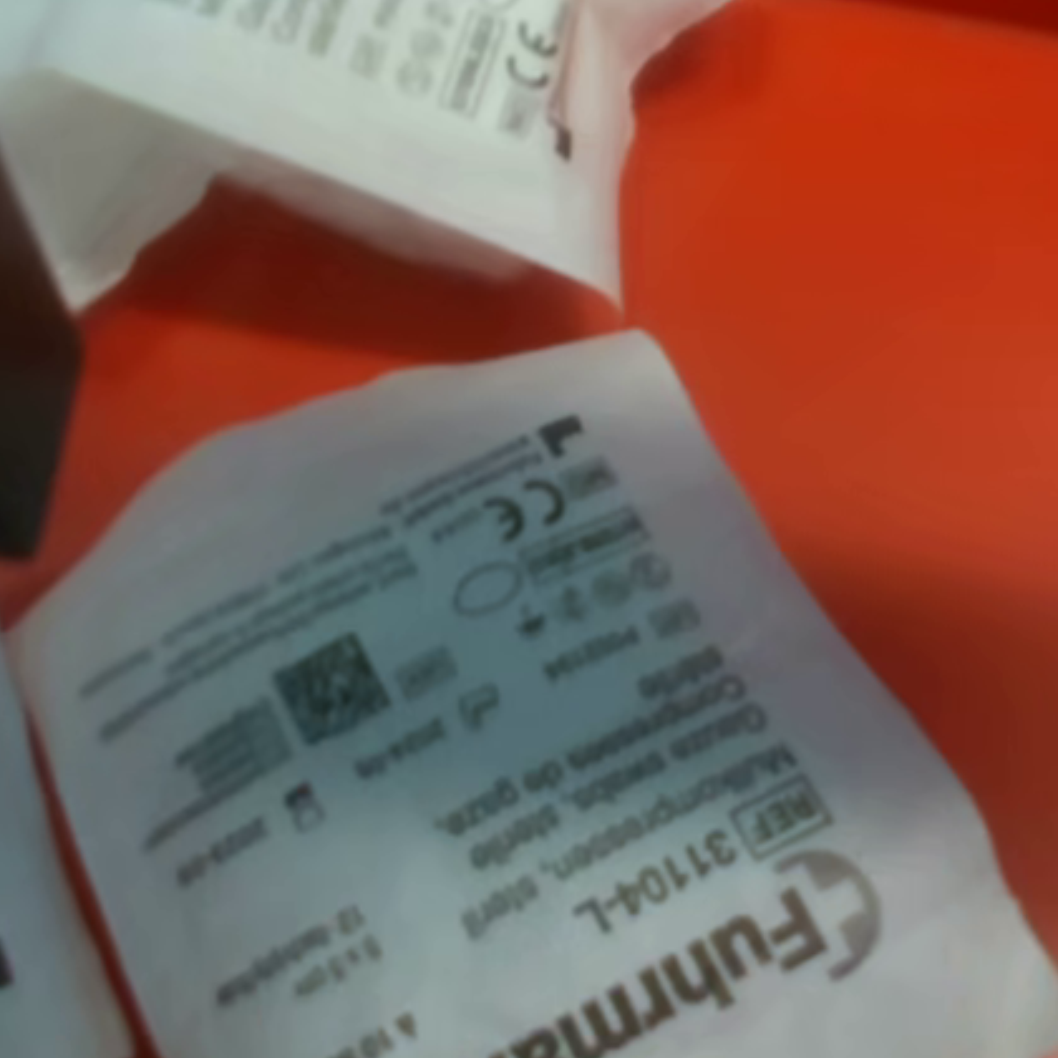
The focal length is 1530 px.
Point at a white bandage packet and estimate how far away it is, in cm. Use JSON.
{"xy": [527, 862], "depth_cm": 12.9}
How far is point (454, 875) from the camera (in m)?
0.128
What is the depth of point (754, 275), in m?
0.193
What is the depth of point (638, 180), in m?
0.199
